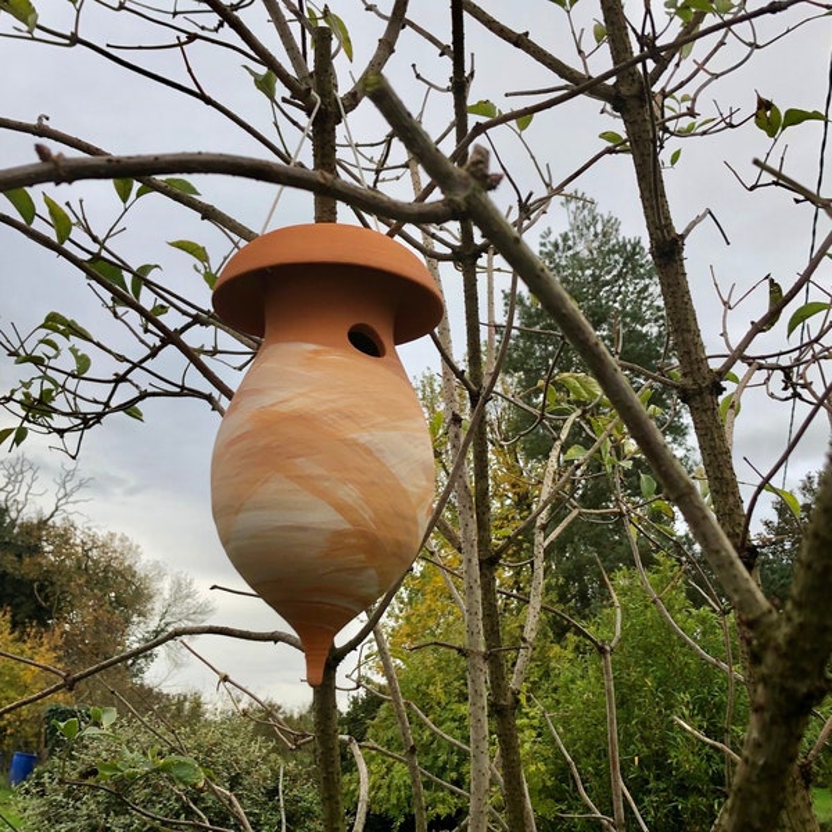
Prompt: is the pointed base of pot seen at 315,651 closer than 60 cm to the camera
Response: No.

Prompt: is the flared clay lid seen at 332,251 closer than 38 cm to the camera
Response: No.

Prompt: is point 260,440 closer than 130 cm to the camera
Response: Yes.

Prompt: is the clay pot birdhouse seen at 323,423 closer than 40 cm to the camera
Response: No.

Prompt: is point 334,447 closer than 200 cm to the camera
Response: Yes.

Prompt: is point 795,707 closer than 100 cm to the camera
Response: Yes.

